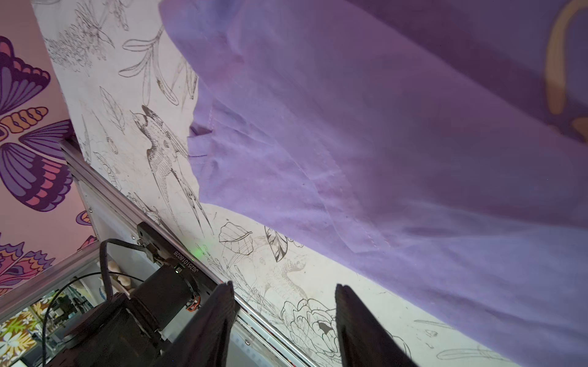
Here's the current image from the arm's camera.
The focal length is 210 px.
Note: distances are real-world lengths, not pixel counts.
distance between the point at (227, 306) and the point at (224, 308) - 0.3 centimeters
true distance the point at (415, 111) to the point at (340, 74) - 4.0 centimeters
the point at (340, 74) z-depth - 10.4 centimeters
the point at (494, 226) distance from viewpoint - 9.9 centimeters
